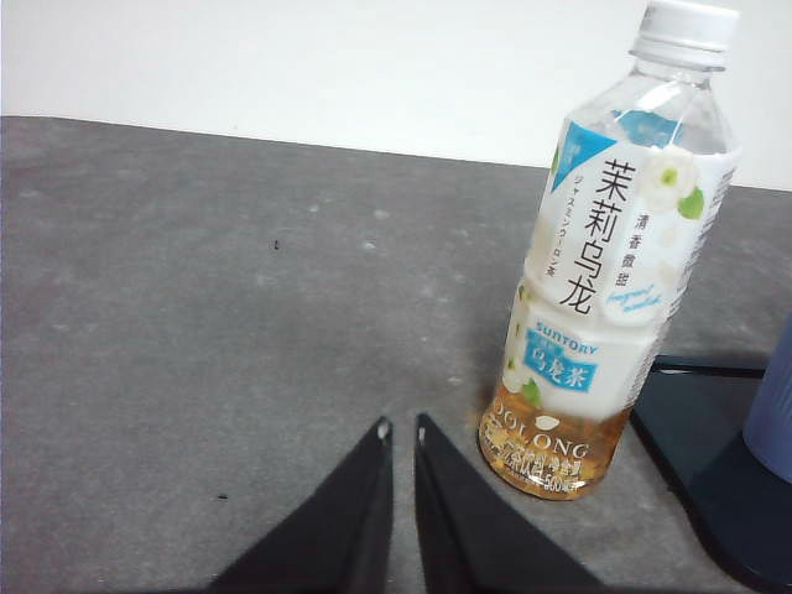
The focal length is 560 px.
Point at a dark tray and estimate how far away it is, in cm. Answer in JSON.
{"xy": [693, 457], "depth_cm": 30.6}
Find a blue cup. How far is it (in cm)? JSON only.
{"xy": [772, 408], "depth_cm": 30.1}
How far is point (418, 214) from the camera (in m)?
0.560
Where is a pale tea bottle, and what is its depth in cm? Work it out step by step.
Pixel: (606, 261)
Edges: (537, 214), (690, 277)
Apparent size = √((690 - 537)² + (277 - 214)²) = 165 px
Actual size ≈ 6.0 cm
Distance from the camera = focal length · actual size / apparent size = 560 · 6.0 / 165 = 20.4 cm
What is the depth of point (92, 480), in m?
0.248
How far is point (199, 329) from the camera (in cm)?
34.9
